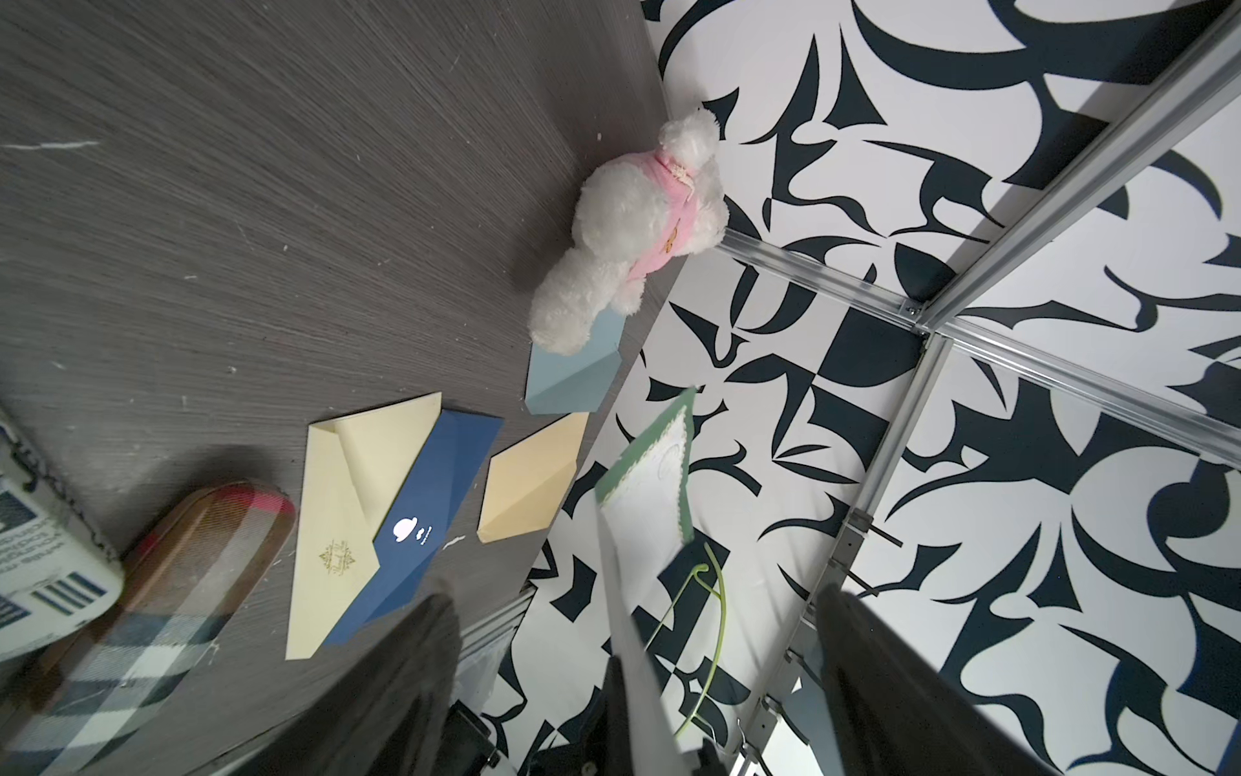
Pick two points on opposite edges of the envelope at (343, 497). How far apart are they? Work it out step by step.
True size ≈ 20.6 cm
Opposite edges: (286, 642), (379, 408)
Apparent size = sqrt((379 - 286)^2 + (642 - 408)^2) = 252 px
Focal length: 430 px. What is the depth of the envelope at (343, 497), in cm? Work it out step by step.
Distance = focal length * true size / apparent size = 430 * 20.6 / 252 = 35.2 cm
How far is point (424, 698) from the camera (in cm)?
8.3
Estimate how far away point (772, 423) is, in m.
0.775
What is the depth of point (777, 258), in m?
0.795
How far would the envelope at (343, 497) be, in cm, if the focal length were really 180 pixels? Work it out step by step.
Distance = focal length * true size / apparent size = 180 * 20.6 / 252 = 14.7 cm
